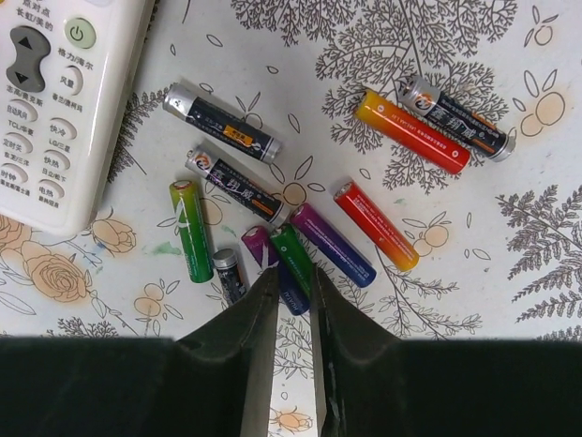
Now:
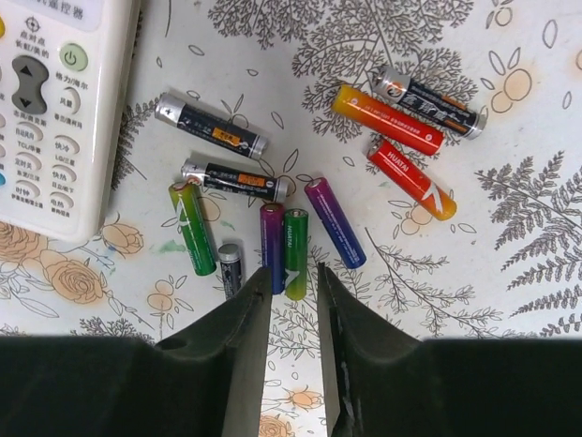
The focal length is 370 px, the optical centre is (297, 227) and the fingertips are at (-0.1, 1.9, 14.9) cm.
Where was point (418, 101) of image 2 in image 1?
[447, 116]
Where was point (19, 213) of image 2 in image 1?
[2, 199]
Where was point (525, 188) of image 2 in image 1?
[546, 217]
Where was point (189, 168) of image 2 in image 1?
[194, 166]
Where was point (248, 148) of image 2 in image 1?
[261, 150]
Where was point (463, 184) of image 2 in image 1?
[482, 207]
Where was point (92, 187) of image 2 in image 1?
[86, 176]
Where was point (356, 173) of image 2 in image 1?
[372, 186]
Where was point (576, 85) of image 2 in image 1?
out of view
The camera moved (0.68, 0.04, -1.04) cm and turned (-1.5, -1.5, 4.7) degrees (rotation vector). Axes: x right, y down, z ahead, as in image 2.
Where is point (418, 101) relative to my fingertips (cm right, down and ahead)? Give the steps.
Same point in image 1: (447, 116)
Lens distortion: small
With the camera's turn undone = (447, 116) rotated by (1.5, 1.5, -4.7) degrees = (450, 91)
Shift in x = 450 − 418 = 32 px
Pixels from centre = 450 − 297 = 153 px
Depth = (focal length × move right − pixels from centre × move ahead) ÷ shift = (370 × 0.68 − 153 × (-1.04)) ÷ 32 = (251.6 − (-159.12)) ÷ 32 = 410.72 ÷ 32 = 12.8 cm
Right of the camera = (x − centre x) × depth ÷ focal length = (418 − 297) × 12.8 ÷ 370 = 4.2 cm
Down from the camera = (y − centre y) × depth ÷ focal length = (101 − 227) × 12.8 ÷ 370 = -4.4 cm
From the fingertips = (right, down, depth) − fingertips = (4.2, -4.4, 12.8) − (-0.1, 1.9, 14.9) = (4.3, -6.3, -2.1) cm
Between the fingers? no
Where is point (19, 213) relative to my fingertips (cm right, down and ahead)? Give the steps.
Same point in image 1: (2, 199)
Lens distortion: small
With the camera's turn undone = (2, 199) rotated by (1.5, 1.5, -4.7) degrees = (15, 213)
Shift in x = 15 − 19 = -4 px, too small to triangulate
Depth ≈ 14.0 cm
Right of the camera ≈ -10.7 cm
Down from the camera ≈ -0.5 cm
From the fingertips = (right, down, depth) − fingertips = (-10.7, -0.5, 14.0) − (-0.1, 1.9, 14.9) = (-10.6, -2.4, -0.9) cm
Between the fingers? no
